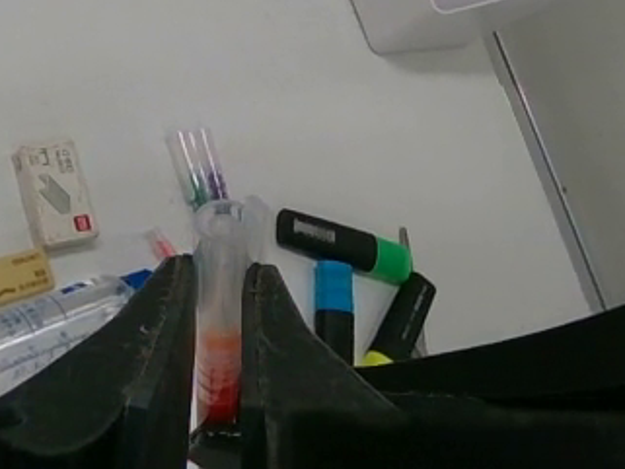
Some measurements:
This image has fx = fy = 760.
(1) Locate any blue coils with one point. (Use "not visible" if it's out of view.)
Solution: not visible
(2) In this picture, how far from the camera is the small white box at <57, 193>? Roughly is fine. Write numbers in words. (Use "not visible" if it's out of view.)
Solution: thirty-eight centimetres
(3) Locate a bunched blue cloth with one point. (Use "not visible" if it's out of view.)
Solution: not visible
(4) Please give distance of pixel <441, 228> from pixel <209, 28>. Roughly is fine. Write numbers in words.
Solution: twenty-three centimetres
